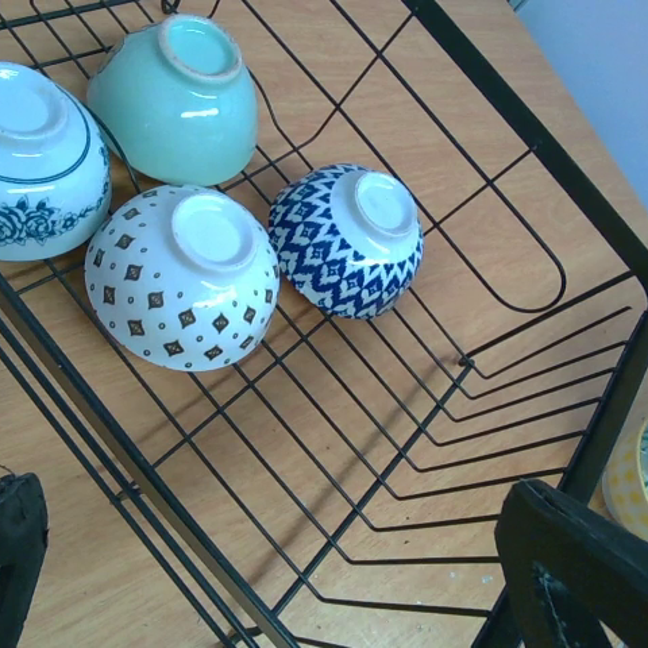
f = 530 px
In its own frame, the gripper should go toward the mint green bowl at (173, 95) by six centimetres to the left and six centimetres up.
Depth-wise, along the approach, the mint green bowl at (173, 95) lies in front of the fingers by twenty-seven centimetres.
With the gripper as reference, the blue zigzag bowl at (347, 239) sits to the right.
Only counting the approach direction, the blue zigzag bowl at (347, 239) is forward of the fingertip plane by twenty-five centimetres.
